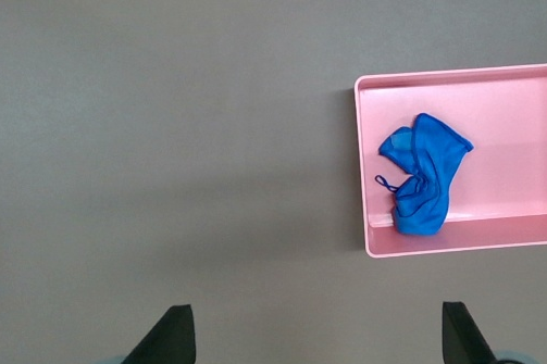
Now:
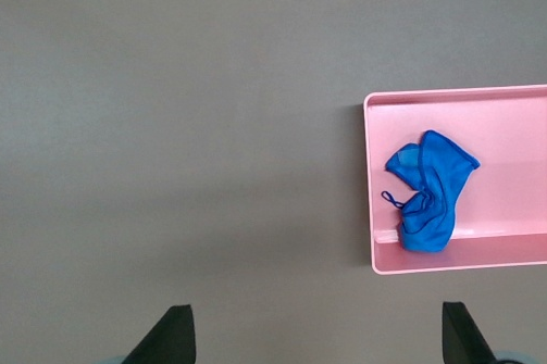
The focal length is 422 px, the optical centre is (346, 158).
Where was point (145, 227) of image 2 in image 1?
[139, 216]
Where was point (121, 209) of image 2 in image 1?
[115, 198]
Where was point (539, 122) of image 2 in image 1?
[533, 103]
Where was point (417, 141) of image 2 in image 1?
[409, 125]
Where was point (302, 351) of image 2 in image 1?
[300, 335]
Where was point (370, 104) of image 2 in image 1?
[361, 88]
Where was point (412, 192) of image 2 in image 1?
[406, 176]
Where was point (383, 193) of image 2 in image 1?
[376, 178]
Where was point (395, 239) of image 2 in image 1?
[389, 223]
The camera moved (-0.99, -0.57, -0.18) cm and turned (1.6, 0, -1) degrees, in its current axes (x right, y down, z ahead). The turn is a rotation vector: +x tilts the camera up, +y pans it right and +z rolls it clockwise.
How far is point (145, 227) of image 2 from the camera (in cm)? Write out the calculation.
In image 1: (139, 216)
Lens distortion: small
With the camera's turn undone = (139, 216) rotated by (-1.6, 0, 1) degrees = (137, 224)
Parallax in x = 137 - 145 = -8 px, too small to triangulate
Estimated depth ≈ 65.4 cm
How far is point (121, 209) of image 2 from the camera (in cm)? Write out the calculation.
In image 1: (115, 198)
Lens distortion: small
With the camera's turn undone = (115, 198) rotated by (-1.6, 0, 1) degrees = (114, 206)
Parallax in x = 114 - 121 = -7 px, too small to triangulate
Estimated depth ≈ 65.0 cm
